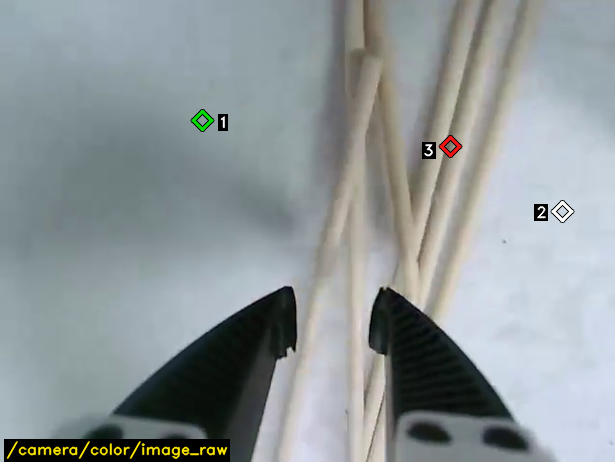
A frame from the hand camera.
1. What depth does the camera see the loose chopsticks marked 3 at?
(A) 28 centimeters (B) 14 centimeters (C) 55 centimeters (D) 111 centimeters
B
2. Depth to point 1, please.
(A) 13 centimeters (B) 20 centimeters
A
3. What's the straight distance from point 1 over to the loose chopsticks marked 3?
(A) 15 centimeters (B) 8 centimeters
B
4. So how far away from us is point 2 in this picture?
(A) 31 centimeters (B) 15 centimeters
B
